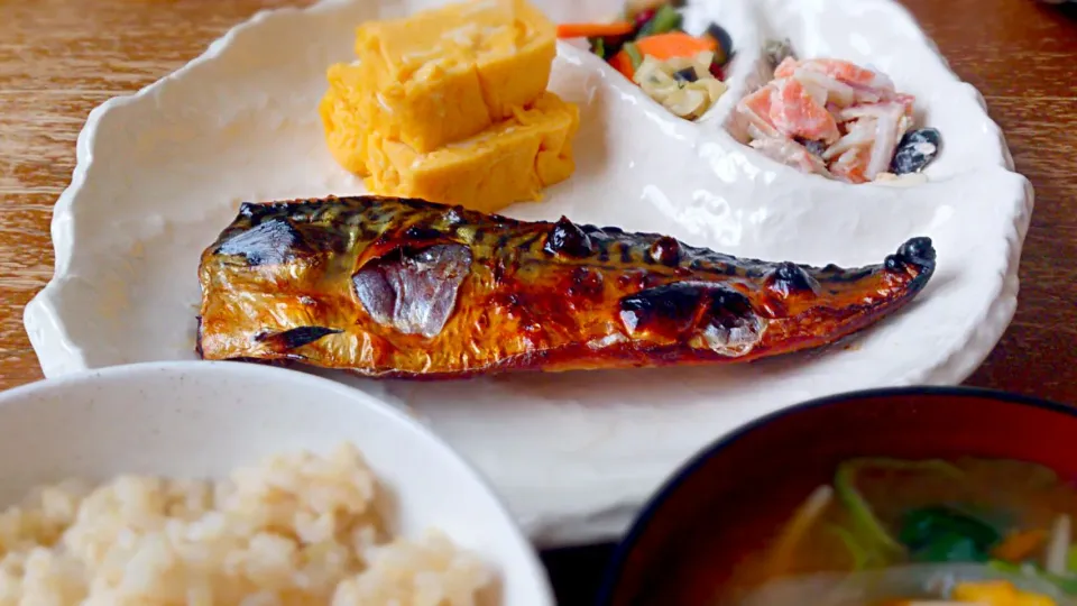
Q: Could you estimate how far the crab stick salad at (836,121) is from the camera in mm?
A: 356 mm.
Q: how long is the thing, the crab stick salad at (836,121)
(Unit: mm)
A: 60 mm.
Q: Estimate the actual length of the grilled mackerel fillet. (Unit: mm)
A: 168 mm.
